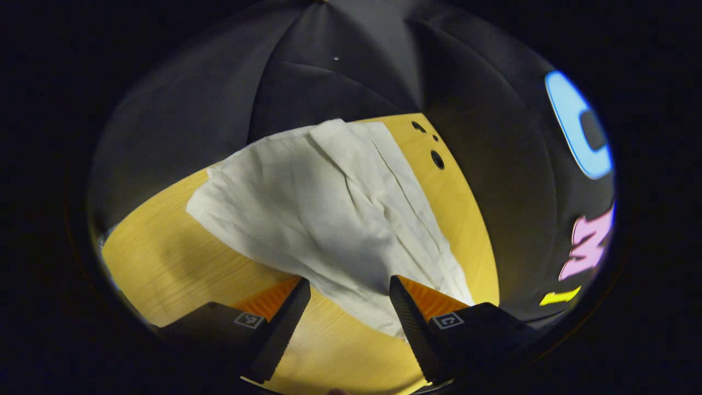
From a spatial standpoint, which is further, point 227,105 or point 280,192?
point 227,105

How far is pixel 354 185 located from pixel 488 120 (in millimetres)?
407

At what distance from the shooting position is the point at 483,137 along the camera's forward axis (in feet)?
1.098

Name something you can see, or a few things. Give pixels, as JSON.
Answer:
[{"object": "yellow wooden table", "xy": [159, 258]}]

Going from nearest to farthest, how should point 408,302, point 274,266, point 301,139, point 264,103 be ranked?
1. point 408,302
2. point 274,266
3. point 301,139
4. point 264,103

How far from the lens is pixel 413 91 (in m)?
0.386

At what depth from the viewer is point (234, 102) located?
0.270m

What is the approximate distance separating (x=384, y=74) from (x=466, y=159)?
1.177ft

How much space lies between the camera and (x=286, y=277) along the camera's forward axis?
0.133 m

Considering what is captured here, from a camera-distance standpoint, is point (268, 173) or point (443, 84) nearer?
point (268, 173)

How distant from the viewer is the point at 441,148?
42.8 cm

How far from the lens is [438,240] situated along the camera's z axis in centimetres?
26.6

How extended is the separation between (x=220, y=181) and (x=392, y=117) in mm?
347

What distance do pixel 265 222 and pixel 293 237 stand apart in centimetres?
2.9

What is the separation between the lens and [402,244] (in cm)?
21.1

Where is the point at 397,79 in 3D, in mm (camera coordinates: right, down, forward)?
(128, -373, 353)

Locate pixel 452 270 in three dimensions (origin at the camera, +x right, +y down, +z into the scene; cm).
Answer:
(19.0, 14.8, 26.3)

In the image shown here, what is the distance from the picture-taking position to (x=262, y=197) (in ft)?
0.470
